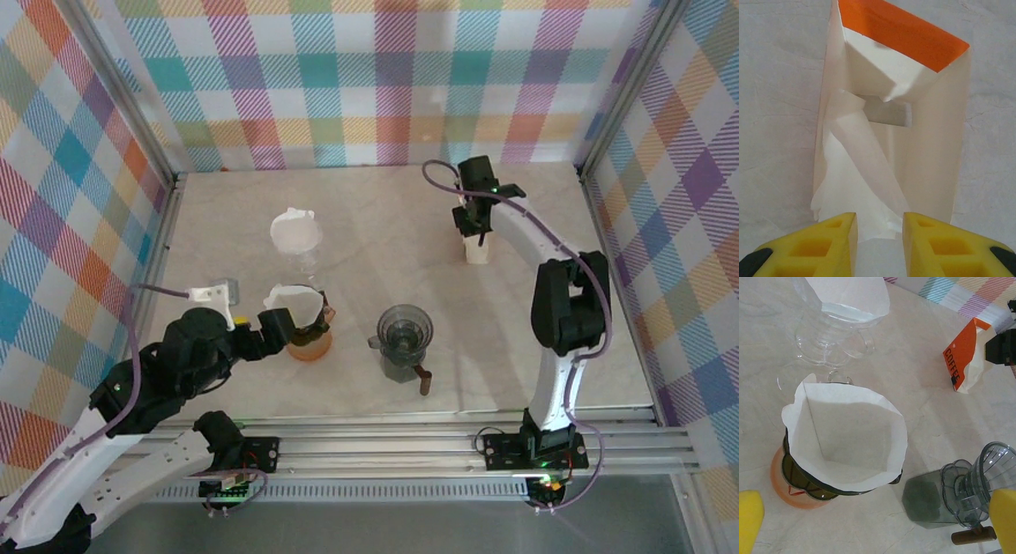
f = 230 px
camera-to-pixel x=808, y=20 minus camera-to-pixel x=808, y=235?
13.0 cm
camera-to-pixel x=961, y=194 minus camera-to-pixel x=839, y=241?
15.6 cm
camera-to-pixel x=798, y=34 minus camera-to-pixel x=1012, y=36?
-5.1 cm
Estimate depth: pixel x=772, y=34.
19.3 cm
